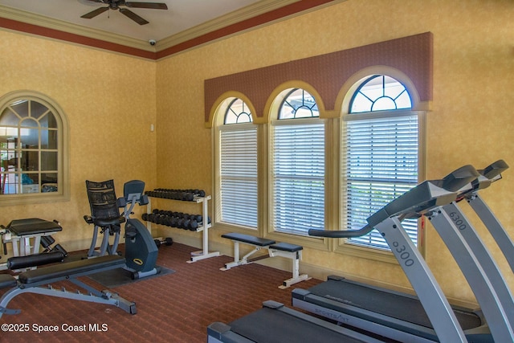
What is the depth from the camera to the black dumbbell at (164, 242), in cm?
667.6
